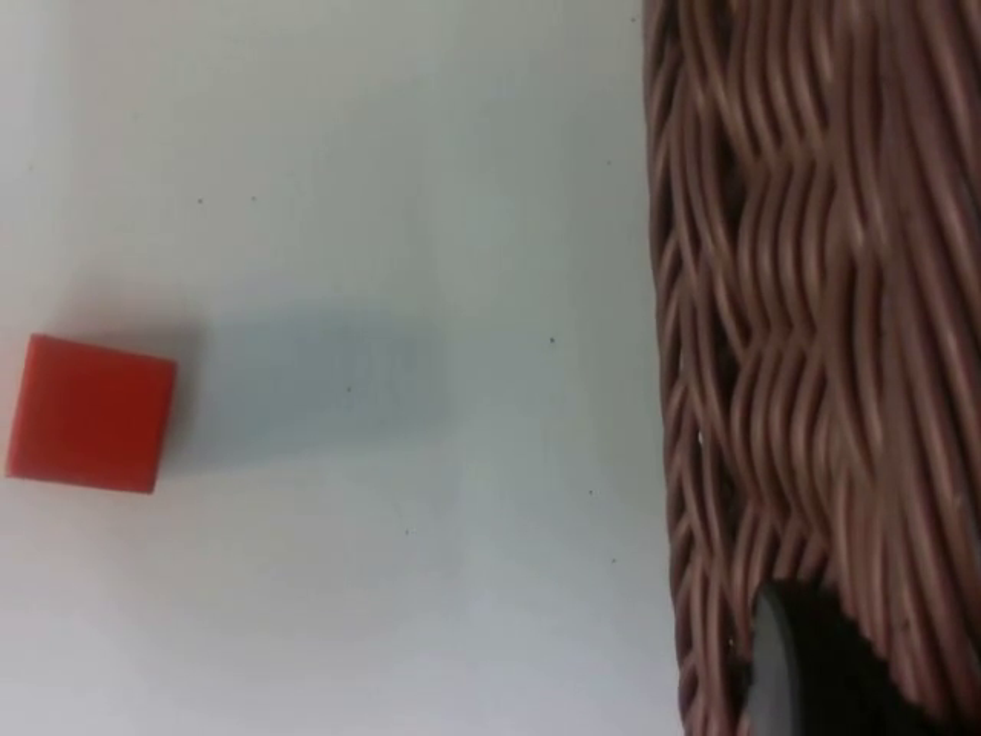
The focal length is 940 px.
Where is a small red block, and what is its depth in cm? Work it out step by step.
Location: (94, 405)
Opposite edges: (78, 486), (104, 348)
Span in the image = √((104 − 78)² + (486 − 348)²) = 140 px
True span ≈ 3.0 cm
Depth = focal length × true span ÷ span in the image = 940 × 3.0 ÷ 140 = 20.1 cm
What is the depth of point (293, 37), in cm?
25.1
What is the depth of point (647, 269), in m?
0.301
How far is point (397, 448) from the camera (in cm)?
26.1
